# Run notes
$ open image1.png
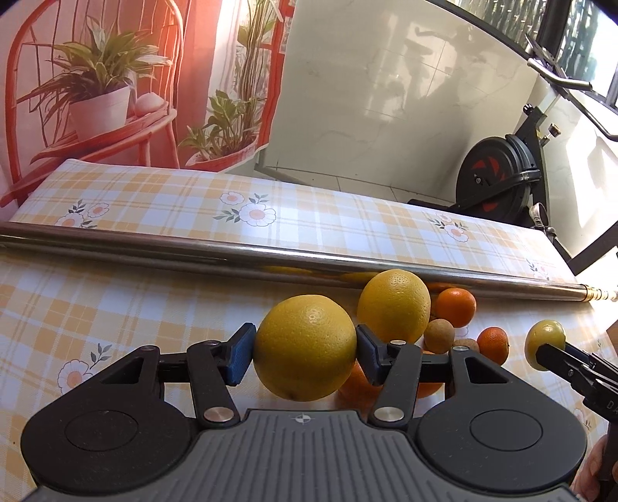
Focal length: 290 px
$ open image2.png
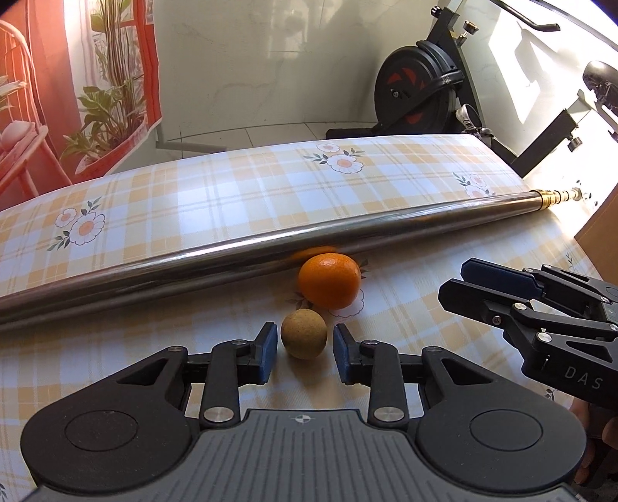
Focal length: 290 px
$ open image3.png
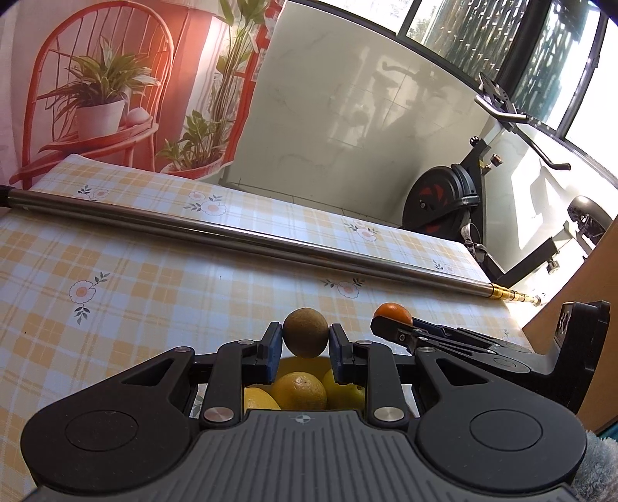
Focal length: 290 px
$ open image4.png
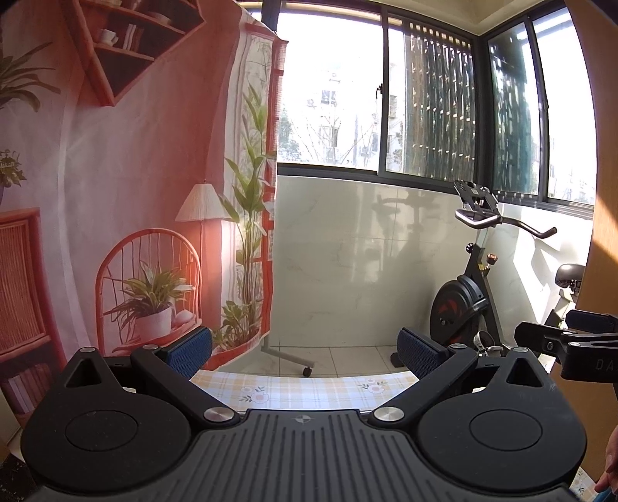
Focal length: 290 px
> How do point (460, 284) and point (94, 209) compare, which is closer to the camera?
Point (94, 209), by the look of it.
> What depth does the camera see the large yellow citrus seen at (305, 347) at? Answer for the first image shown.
Close to 114 mm.
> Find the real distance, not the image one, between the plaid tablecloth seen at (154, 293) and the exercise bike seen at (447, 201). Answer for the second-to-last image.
1257 mm
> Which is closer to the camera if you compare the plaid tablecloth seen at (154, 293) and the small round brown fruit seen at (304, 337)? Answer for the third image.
It's the small round brown fruit.
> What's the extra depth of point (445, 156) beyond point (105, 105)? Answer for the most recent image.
1174 mm more distance.
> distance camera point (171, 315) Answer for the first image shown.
Approximately 195 mm.
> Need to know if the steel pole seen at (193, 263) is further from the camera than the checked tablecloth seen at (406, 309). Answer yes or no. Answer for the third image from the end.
No.
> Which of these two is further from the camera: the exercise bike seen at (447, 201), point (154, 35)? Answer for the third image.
The exercise bike seen at (447, 201) is further.
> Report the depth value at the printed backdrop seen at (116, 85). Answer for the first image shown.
About 389 mm.
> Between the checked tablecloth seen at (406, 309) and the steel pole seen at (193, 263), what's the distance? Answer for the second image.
Just about 148 mm.
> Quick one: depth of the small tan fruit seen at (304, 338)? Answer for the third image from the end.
The depth is 148 mm.
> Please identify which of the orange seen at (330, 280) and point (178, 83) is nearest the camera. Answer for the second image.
The orange seen at (330, 280).
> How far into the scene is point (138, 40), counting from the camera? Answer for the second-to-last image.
The depth is 435 mm.
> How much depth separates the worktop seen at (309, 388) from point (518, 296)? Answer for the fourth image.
555 mm farther.
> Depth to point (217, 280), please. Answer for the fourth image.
Roughly 1033 mm from the viewpoint.
